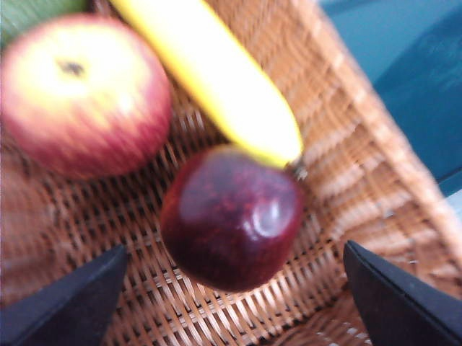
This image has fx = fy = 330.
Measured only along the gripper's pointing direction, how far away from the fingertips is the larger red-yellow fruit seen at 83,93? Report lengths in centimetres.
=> 2.2
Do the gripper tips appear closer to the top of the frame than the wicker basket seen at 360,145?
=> Nope.
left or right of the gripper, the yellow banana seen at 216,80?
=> left
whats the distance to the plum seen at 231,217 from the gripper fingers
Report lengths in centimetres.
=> 1.3
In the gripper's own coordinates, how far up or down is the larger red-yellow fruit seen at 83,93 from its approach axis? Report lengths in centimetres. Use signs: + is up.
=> 5.6
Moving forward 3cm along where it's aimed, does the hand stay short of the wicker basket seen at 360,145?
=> Yep.
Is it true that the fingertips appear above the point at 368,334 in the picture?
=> Yep.
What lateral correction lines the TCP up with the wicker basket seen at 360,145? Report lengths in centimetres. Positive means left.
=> -5.8
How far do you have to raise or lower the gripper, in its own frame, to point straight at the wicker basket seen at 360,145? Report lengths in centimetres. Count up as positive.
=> 2.9
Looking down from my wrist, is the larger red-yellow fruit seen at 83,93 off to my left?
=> Yep.
